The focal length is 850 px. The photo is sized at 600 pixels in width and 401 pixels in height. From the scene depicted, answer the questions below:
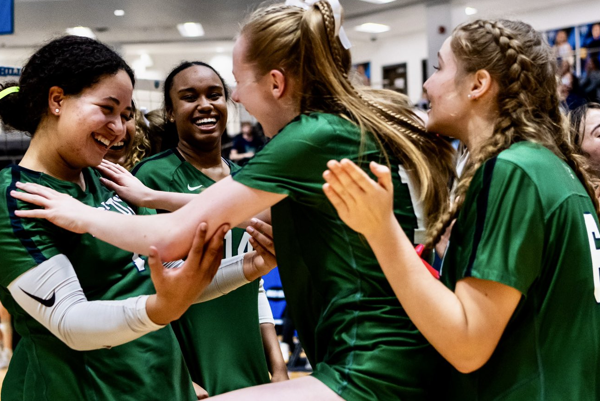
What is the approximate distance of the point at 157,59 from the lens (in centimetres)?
2255

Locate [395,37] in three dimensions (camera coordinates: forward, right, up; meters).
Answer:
(21.61, 2.40, 4.09)

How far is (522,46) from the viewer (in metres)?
1.70

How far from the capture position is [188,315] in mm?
2675

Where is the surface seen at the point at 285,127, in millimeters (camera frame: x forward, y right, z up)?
(1700, -28, 145)

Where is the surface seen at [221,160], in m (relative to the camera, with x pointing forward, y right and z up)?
(3.11, -0.29, 0.15)

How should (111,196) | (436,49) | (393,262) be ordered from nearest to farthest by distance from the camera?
(393,262)
(111,196)
(436,49)

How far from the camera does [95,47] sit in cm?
209

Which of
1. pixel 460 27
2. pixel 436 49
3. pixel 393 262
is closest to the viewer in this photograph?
pixel 393 262

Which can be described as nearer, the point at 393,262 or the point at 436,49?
the point at 393,262

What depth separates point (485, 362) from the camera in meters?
1.54

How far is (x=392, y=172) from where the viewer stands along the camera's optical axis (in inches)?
67.5

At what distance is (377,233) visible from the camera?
149cm

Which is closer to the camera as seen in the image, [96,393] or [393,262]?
[393,262]

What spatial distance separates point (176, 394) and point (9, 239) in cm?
53

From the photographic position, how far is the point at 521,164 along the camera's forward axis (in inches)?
61.2

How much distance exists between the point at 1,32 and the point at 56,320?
370 inches

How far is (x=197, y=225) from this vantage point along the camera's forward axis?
170cm

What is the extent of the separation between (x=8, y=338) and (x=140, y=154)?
21.9ft

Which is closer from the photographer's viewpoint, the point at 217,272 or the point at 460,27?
the point at 460,27

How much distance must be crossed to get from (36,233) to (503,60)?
105cm

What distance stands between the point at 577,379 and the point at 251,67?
2.94 ft

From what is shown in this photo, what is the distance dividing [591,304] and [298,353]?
21.8 ft
